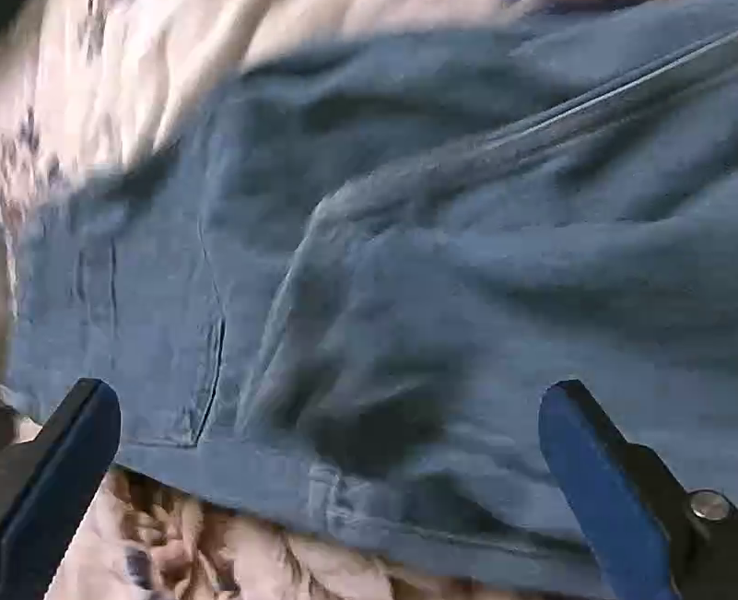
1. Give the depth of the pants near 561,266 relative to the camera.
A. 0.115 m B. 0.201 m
B
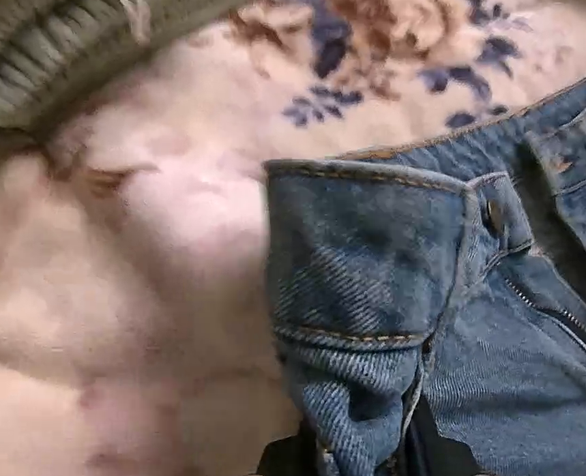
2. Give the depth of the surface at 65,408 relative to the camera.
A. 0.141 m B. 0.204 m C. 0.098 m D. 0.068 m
A
